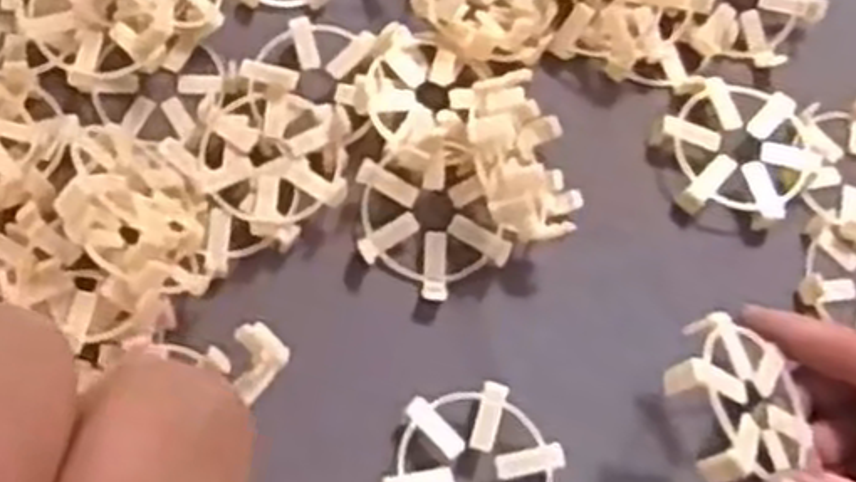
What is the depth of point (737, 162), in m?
0.494
